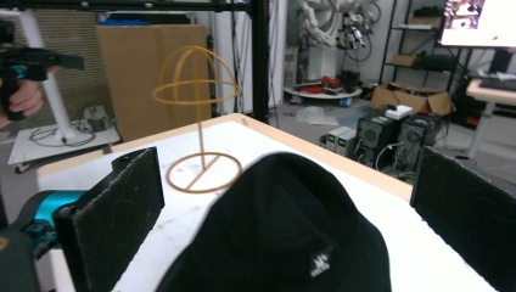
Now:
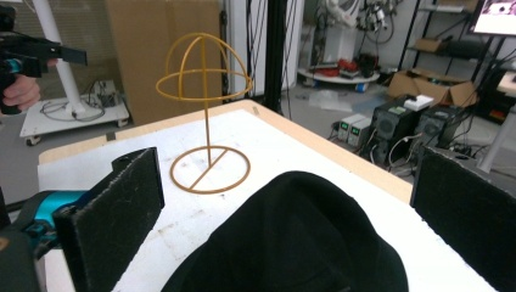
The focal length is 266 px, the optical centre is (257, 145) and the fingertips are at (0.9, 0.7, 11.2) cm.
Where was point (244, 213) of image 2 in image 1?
[237, 186]
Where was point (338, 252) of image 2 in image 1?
[322, 219]
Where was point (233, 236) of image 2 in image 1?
[229, 205]
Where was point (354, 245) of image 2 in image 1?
[335, 214]
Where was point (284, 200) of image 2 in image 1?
[270, 172]
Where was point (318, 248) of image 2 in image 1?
[302, 213]
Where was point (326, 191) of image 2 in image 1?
[308, 168]
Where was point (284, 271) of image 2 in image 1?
[273, 228]
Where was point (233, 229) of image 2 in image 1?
[229, 200]
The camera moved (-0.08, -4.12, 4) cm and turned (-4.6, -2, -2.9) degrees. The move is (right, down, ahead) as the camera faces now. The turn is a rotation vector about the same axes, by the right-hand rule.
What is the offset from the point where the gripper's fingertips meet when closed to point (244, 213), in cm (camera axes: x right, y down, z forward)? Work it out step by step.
Same point in image 1: (237, 186)
Lens distortion: small
Without the rotation = (237, 186) rotated by (4.6, 2, 2.9) degrees = (245, 163)
Shift in y = 163 − 213 = -50 px
Pixels from centre = 163 − 145 = 18 px
Depth = (focal length × move down − pixels from centre × move ahead) ÷ shift = (266 × (-4.12) − 18 × 4) ÷ (-50) = (-1095.92 − 72) ÷ (-50) = -1167.92 ÷ (-50) = 23.4 cm
Right of the camera = (x − centre x) × depth ÷ focal length = (244 − 257) × 23.4 ÷ 266 = -1.1 cm
Down from the camera = (y − centre y) × depth ÷ focal length = (213 − 145) × 23.4 ÷ 266 = 6.0 cm
From the fingertips = (right, down, depth) − fingertips = (-1.1, 6.0, 23.4) − (0.9, 0.7, 11.2) = (-2.0, 5.3, 12.2) cm
Between the fingers? no
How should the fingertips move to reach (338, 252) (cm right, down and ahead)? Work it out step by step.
Same point in image 1: (322, 219)
Lens distortion: small
Without the rotation = (322, 219) rotated by (4.6, 2, 2.9) degrees = (327, 200)
Shift in y = 200 − 252 = -52 px
Pixels from centre = 200 − 145 = 55 px
Depth = (focal length × move down − pixels from centre × move ahead) ÷ shift = (266 × (-4.12) − 55 × 4) ÷ (-52) = (-1095.92 − 220) ÷ (-52) = -1315.92 ÷ (-52) = 25.3 cm
Right of the camera = (x − centre x) × depth ÷ focal length = (338 − 257) × 25.3 ÷ 266 = 7.7 cm
Down from the camera = (y − centre y) × depth ÷ focal length = (252 − 145) × 25.3 ÷ 266 = 10.2 cm
From the fingertips = (right, down, depth) − fingertips = (7.7, 10.2, 25.3) − (0.9, 0.7, 11.2) = (6.8, 9.5, 14.1) cm
Between the fingers? no
